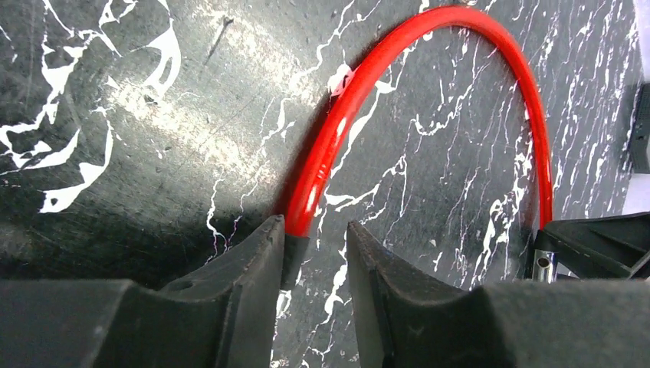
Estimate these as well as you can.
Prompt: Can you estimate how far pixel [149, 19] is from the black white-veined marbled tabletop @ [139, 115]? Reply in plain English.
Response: Straight line: 3.5 centimetres.

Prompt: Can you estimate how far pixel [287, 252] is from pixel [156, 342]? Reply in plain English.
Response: Straight line: 11.9 centimetres.

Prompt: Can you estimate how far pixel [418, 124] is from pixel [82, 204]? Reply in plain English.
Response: Straight line: 19.1 centimetres.

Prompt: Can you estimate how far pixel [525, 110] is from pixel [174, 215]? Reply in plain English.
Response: Straight line: 34.2 centimetres.

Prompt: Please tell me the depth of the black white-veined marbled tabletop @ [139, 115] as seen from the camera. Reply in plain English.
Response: Maybe 12.2 centimetres.

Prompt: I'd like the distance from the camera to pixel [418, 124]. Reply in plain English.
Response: Roughly 22.4 centimetres from the viewpoint.

